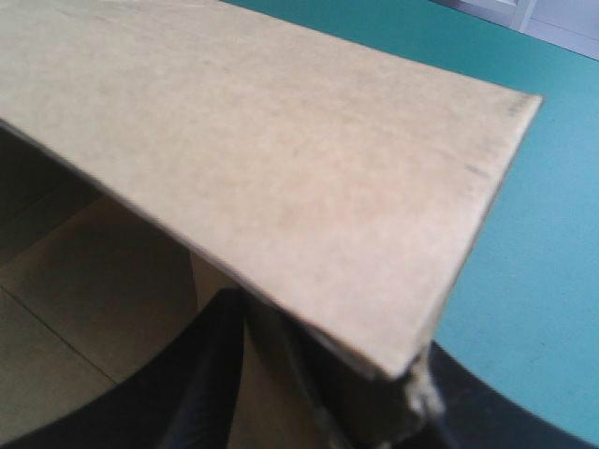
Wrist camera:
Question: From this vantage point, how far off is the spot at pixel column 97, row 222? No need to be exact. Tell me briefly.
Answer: It's 13 inches away.

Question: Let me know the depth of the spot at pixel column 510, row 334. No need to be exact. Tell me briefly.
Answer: Its depth is about 10 inches.

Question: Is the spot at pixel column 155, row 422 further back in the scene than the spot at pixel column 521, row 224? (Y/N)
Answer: N

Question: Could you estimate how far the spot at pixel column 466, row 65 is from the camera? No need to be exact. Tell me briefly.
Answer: Maybe 16 inches.

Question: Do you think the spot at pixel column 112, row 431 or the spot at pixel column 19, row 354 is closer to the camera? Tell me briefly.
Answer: That would be the spot at pixel column 112, row 431.

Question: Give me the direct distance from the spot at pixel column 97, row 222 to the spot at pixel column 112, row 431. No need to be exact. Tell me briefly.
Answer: That's roughly 11 inches.

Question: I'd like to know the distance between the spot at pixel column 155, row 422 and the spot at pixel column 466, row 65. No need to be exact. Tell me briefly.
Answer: It comes to 17 inches.

